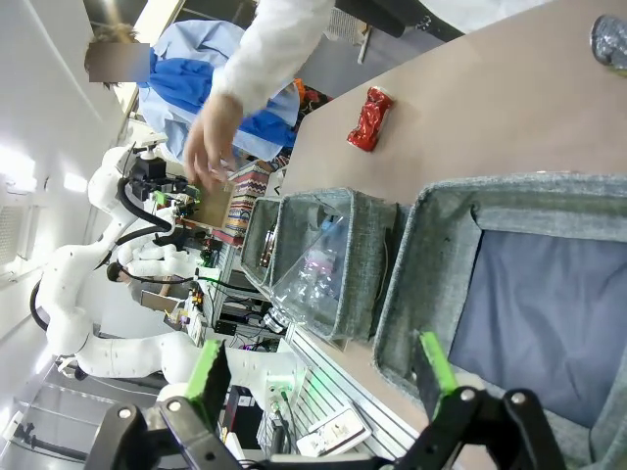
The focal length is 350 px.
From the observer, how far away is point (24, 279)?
9.108ft

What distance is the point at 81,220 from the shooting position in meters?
4.510

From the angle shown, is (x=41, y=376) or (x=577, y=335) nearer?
(x=577, y=335)

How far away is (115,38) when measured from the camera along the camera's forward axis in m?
0.997

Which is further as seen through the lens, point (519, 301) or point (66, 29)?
point (66, 29)

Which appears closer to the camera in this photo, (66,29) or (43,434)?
(66,29)

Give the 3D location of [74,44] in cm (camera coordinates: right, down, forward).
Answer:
(-233.6, -193.1, 248.9)

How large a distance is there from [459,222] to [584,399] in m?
0.249

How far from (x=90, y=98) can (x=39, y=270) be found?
215.0cm

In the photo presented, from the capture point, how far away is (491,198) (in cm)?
35.1

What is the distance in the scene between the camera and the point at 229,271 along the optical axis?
236.8 centimetres

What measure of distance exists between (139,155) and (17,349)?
3627 mm

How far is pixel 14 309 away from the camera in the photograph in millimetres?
2551

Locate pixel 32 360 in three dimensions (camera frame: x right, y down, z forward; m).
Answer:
(-3.398, 1.436, 3.119)

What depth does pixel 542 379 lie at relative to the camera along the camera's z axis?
0.263 m

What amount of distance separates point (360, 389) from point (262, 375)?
345 mm

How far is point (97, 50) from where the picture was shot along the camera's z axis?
0.996 m
